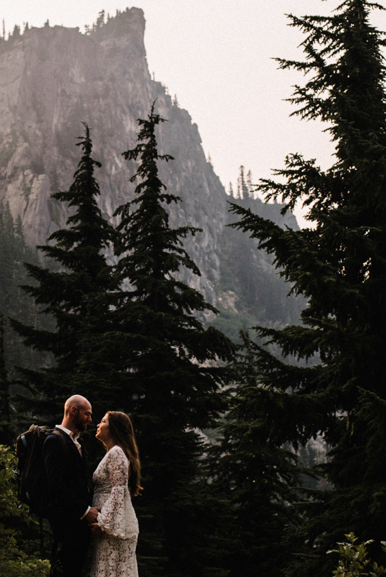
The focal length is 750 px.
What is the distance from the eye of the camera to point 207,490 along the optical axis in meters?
17.6

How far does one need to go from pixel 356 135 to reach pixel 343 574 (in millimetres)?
9257

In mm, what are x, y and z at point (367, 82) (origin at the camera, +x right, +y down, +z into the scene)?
(3364, -4051, 14925)

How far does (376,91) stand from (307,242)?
3552 mm

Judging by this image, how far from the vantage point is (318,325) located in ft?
44.5

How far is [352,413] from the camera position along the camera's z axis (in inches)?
521

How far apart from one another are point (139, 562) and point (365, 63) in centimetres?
1111

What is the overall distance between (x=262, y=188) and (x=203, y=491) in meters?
7.30

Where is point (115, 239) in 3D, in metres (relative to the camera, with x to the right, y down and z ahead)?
(-2.06, -1.34, 19.82)

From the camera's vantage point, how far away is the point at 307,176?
1440 cm

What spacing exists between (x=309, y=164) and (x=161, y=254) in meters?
5.76

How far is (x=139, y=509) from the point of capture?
54.7 feet

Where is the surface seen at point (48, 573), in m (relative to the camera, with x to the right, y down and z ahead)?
(-1.42, 2.76, 7.48)

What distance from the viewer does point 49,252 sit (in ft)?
64.4

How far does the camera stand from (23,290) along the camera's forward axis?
68.7 ft

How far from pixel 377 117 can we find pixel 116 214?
8.11 m

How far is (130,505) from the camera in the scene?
297 inches

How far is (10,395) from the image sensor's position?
23234 millimetres
